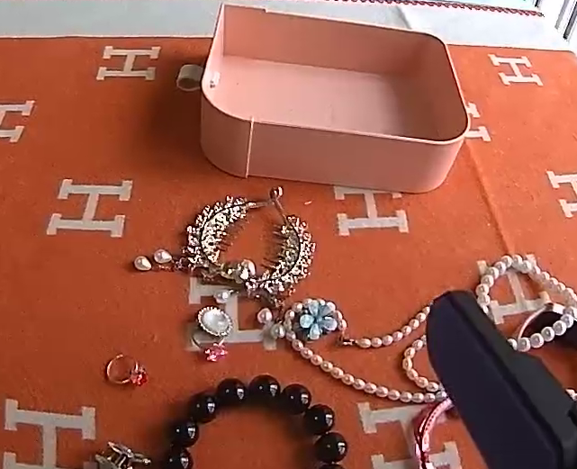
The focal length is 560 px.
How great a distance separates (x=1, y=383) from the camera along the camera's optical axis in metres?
0.250

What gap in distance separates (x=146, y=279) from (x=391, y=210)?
0.160 metres

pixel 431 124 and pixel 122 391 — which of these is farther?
pixel 431 124

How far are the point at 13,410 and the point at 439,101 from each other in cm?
34.4

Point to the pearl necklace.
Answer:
(316, 320)

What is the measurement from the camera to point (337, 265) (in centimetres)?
32.6

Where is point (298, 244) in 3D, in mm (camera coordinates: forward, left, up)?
(324, -6, -6)

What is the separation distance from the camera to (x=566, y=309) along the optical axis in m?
0.290

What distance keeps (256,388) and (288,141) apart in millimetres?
150

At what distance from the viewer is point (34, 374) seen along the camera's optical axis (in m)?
0.257

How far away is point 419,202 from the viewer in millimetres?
362

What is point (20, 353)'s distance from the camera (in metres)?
0.263

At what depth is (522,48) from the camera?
50.3 centimetres

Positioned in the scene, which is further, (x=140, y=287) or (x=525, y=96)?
(x=525, y=96)

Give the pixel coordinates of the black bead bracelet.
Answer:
(254, 460)

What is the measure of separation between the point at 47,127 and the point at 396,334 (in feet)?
0.889

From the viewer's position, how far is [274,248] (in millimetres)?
327

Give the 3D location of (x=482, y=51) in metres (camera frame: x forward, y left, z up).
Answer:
(0.488, -0.191, 0.165)

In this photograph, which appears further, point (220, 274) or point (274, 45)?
point (274, 45)
